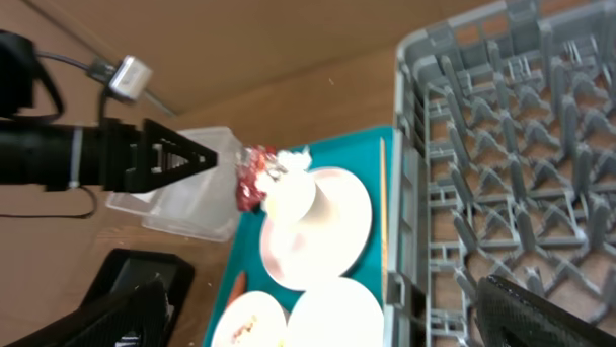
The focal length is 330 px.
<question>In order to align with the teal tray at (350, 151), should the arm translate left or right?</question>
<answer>In this image, the teal tray sits on the gripper's right.</answer>
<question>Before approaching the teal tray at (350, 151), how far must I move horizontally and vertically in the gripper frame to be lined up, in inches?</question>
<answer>In gripper coordinates, pointing the fingers straight at the teal tray at (350, 151) calls for a shift of 1.7 inches right and 4.8 inches down.</answer>
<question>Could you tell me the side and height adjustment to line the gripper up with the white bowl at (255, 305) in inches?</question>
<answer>The alignment correction needed for the white bowl at (255, 305) in the tool frame is 3.5 inches left and 10.9 inches down.</answer>
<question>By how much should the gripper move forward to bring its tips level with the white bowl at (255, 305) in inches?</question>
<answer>Along the gripper's pointing direction, the white bowl at (255, 305) lies ahead of the fingertips by 10.0 inches.</answer>
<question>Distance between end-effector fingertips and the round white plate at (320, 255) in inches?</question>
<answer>The round white plate at (320, 255) is located 14.6 inches from the end effector's fingertips.</answer>
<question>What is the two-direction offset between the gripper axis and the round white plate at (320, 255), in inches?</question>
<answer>The sideways and vertical offset from the gripper's axis to the round white plate at (320, 255) is 0.1 inches left and 8.9 inches down.</answer>
